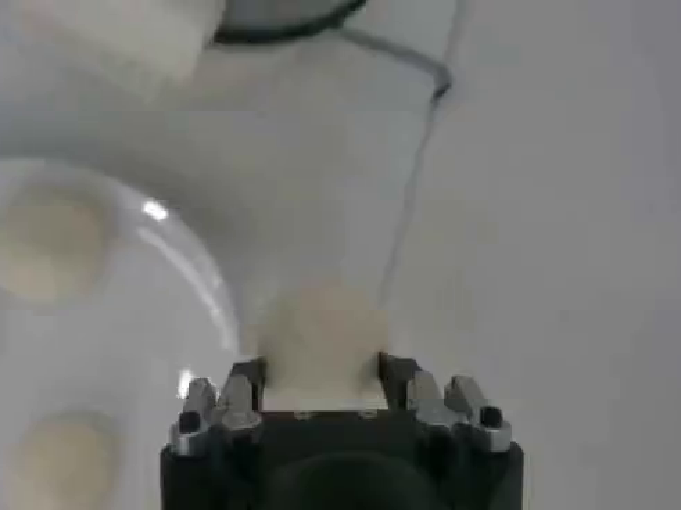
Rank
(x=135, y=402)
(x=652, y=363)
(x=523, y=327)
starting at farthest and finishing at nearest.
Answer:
(x=652, y=363) → (x=523, y=327) → (x=135, y=402)

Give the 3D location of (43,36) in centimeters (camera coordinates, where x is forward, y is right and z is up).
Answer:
(31.4, -21.8, 16.1)

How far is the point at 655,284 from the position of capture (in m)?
0.637

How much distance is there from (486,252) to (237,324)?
0.939 ft

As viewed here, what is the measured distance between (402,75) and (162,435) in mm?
411

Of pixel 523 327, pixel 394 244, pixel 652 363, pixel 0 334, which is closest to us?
pixel 0 334

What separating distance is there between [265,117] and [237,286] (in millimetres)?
152

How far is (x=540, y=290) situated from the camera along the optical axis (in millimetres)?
556

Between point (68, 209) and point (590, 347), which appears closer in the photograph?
point (68, 209)

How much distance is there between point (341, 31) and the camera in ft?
1.431

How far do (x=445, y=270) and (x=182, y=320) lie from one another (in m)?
0.274

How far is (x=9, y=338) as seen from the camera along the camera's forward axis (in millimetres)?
306

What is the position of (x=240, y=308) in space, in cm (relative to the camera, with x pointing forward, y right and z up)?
(39.3, -8.8, -4.7)

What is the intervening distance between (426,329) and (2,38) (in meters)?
0.442

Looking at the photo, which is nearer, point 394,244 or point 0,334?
point 0,334

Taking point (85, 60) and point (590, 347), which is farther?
point (590, 347)

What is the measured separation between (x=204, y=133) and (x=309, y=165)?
0.330 ft

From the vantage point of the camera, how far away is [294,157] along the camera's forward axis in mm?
417

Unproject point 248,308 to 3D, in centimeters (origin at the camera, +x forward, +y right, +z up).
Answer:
(39.7, -8.2, -4.7)

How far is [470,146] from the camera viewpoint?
0.501m

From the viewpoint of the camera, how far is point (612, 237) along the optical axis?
60.8cm

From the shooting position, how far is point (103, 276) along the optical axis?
1.103 feet

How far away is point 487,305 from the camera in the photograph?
52.0cm
